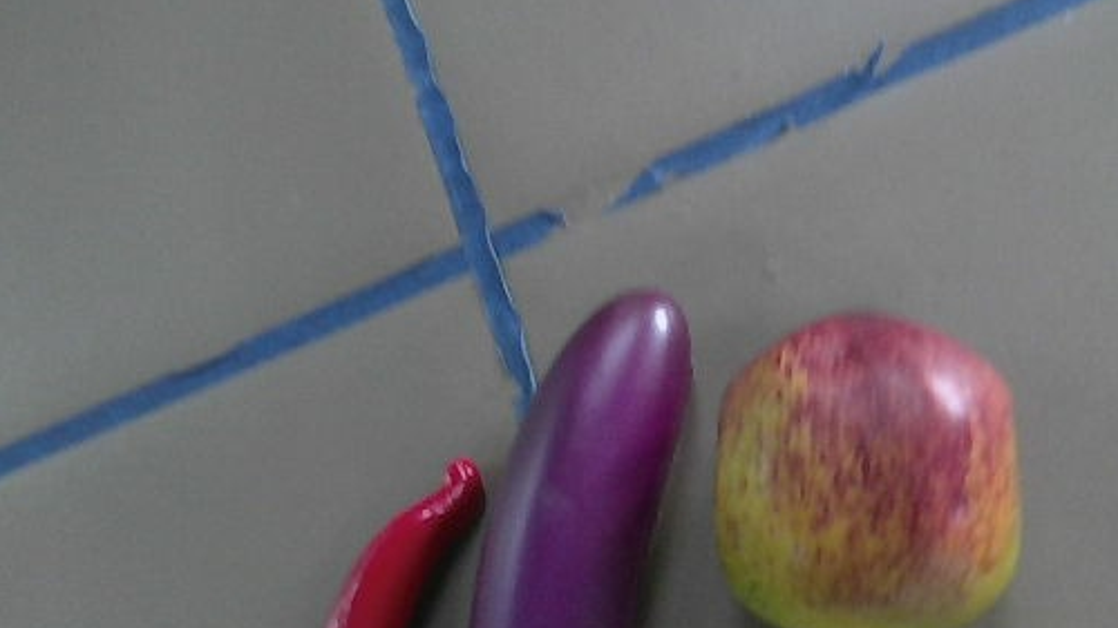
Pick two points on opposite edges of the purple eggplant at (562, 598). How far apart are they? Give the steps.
True size ≈ 4.3 cm
Edge pixels: (476, 582), (639, 613)
Apparent size = √((639 − 476)² + (613 − 582)²) = 166 px
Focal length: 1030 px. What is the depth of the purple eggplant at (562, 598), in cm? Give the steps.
Depth = focal length × true size / apparent size = 1030 × 4.3 / 166 = 26.7 cm
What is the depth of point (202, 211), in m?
0.348
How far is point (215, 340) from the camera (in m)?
0.338
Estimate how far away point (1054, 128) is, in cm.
29.1
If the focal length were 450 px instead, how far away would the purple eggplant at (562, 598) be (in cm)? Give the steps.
Depth = focal length × true size / apparent size = 450 × 4.3 / 166 = 11.7 cm
